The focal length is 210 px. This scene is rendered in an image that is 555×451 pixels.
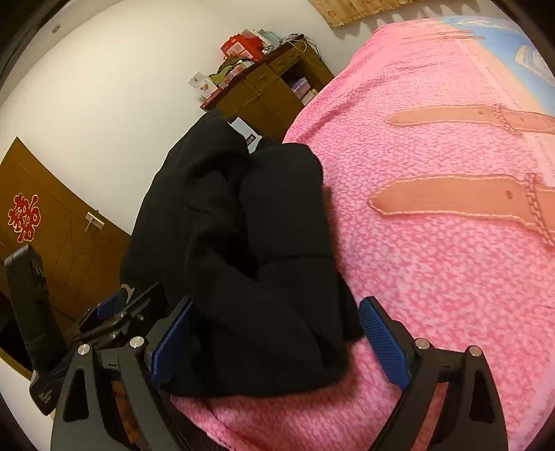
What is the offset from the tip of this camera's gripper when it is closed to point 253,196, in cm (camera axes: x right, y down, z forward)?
(-1.8, -6.7, 1.5)

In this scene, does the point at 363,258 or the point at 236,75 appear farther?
the point at 236,75

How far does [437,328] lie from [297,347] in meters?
0.084

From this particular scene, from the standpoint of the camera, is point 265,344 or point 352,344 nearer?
point 265,344

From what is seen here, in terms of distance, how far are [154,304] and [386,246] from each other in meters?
0.171

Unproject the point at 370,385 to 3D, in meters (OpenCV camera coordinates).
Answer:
(0.058, 0.091, 0.101)

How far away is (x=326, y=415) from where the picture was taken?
0.352 ft

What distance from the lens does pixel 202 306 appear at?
0.346 ft

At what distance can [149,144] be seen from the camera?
119.2 centimetres

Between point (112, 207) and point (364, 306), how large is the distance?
1.532 m

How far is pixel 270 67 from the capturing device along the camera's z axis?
1141 mm

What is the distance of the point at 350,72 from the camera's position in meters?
0.341

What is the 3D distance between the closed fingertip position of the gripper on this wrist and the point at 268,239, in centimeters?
3.8

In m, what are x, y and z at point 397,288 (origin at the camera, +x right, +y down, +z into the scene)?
(0.077, 0.032, 0.120)

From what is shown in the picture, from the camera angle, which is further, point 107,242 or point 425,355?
point 107,242

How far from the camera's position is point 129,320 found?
4.25 inches

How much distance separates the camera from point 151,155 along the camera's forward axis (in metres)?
1.220

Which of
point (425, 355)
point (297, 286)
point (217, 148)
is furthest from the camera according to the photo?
point (217, 148)

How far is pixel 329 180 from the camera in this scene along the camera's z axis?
0.210 meters

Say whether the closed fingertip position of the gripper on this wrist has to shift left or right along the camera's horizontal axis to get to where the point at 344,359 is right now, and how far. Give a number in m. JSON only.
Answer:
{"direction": "right", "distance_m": 0.035}

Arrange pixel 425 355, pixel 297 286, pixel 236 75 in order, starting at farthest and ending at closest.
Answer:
pixel 236 75, pixel 297 286, pixel 425 355

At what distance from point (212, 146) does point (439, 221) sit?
17.3 centimetres

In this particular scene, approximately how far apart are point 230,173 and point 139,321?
0.408ft

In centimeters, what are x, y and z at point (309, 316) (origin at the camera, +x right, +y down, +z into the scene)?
(1.7, 4.2, 11.1)

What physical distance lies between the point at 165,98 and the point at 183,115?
0.220 meters

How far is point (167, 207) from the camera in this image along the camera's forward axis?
0.449ft

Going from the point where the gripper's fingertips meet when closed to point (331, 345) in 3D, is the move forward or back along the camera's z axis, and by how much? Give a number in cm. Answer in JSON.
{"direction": "back", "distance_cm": 2.6}
